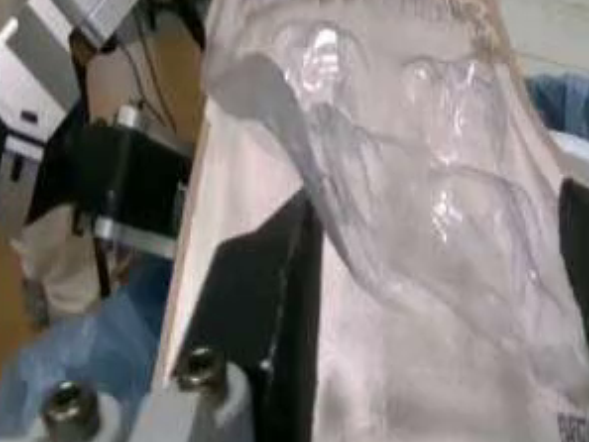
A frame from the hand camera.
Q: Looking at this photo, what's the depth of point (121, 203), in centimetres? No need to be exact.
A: 25
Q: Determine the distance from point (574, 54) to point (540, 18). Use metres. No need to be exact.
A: 0.05
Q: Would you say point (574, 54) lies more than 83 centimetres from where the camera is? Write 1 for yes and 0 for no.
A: 0
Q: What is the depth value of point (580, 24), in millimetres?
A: 399
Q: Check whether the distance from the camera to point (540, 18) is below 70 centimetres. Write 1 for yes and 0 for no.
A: 1
